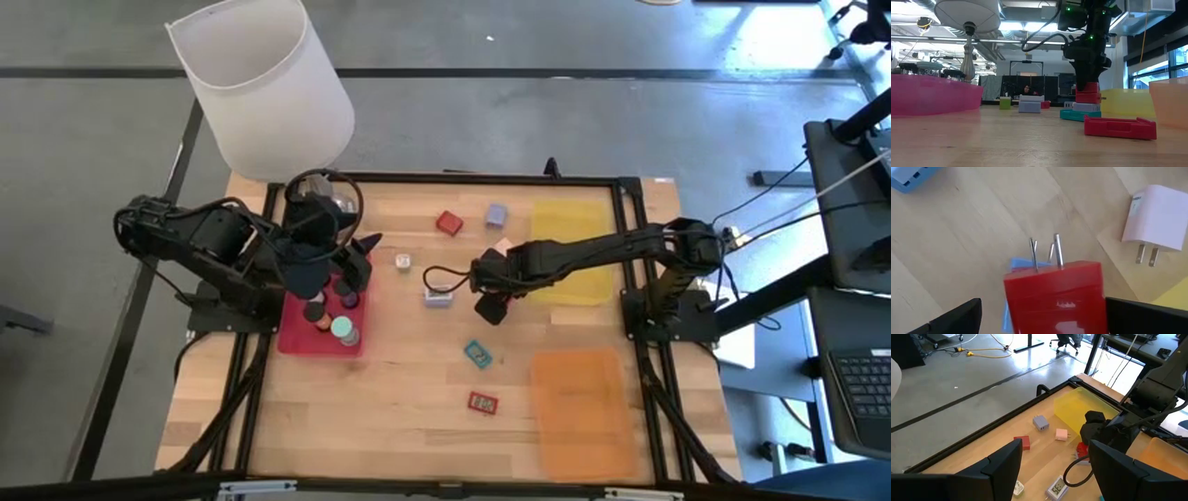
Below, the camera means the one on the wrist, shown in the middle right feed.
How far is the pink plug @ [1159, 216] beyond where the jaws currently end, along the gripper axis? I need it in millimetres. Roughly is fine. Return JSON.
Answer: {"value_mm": 57}
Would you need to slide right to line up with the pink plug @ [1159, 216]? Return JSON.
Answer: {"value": true}
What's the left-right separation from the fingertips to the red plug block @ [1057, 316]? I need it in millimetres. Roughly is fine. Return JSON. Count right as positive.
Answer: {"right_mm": 3}
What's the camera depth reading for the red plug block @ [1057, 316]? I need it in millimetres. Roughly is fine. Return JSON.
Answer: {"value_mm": 89}
